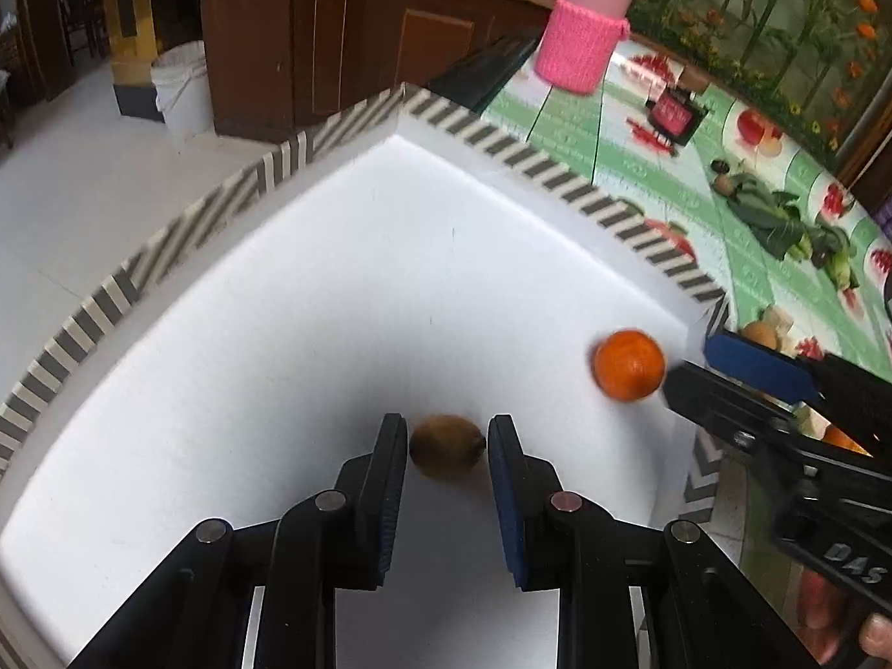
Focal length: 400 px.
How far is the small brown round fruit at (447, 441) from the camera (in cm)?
13.5
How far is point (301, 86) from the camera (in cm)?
113.8
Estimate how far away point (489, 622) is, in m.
0.113
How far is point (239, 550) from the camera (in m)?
0.066
